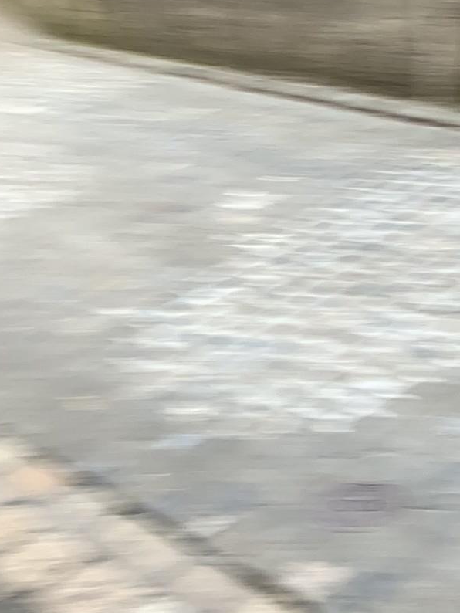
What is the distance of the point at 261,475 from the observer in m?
2.68

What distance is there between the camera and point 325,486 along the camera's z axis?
8.48 ft

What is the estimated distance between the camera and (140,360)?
3.37 metres

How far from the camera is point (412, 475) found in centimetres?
256

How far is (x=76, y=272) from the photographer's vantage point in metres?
4.10

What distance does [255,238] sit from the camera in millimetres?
4089

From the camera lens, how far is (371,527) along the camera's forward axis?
241 cm

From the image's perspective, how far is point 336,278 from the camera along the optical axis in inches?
143
